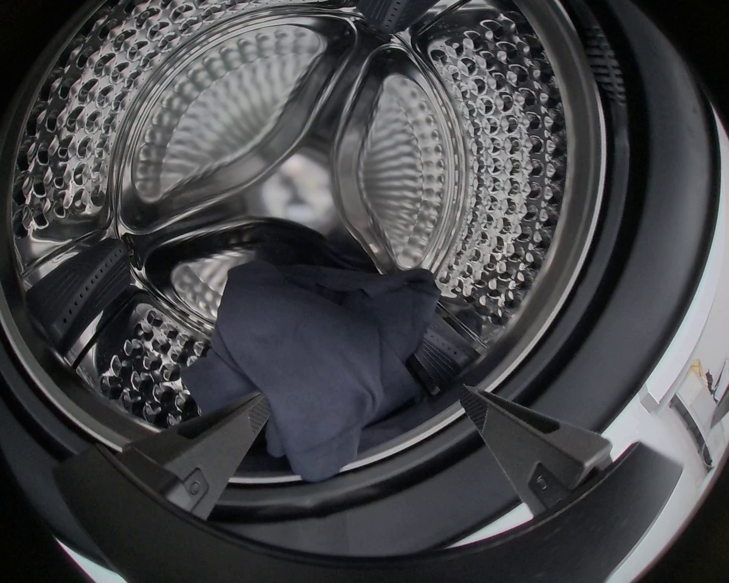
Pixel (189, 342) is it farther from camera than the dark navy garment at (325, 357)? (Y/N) Y
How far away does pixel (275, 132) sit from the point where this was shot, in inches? ~6.2 in
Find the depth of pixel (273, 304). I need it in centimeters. ~13.0 cm
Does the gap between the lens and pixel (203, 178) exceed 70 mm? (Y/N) Y
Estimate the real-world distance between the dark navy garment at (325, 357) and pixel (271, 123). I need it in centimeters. ~22.9 cm
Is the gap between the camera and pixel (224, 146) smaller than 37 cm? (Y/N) Y
